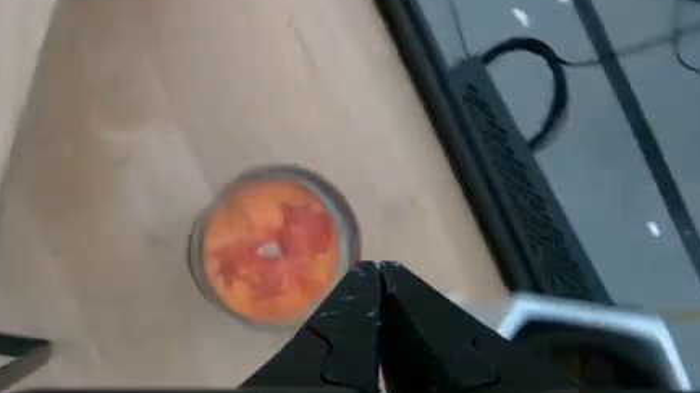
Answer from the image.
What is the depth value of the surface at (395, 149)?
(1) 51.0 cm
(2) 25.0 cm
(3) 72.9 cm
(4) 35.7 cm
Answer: 4
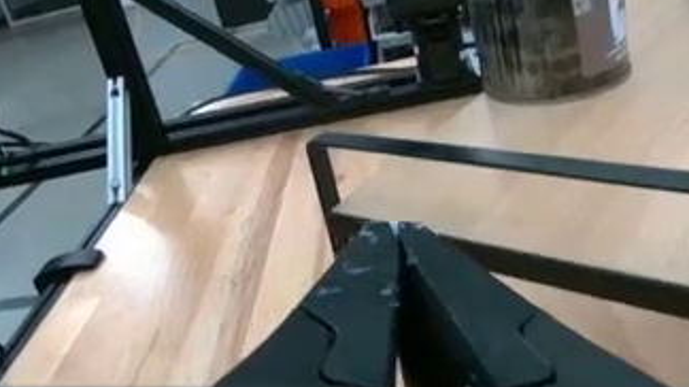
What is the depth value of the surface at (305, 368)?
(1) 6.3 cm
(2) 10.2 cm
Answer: 1
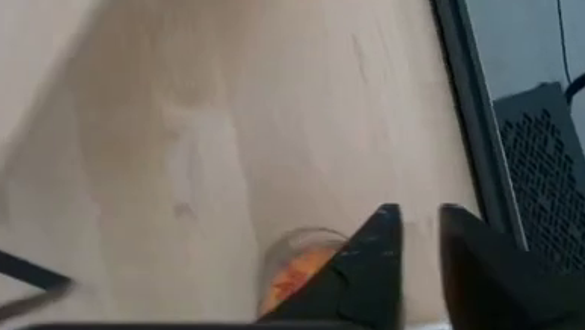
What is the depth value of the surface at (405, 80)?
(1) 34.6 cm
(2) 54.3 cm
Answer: 1
